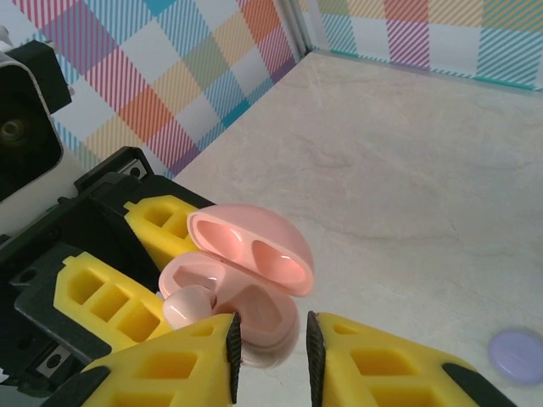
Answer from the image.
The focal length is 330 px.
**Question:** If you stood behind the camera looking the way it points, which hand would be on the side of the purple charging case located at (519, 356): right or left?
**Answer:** right

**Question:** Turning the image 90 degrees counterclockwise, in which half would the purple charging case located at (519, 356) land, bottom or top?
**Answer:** top

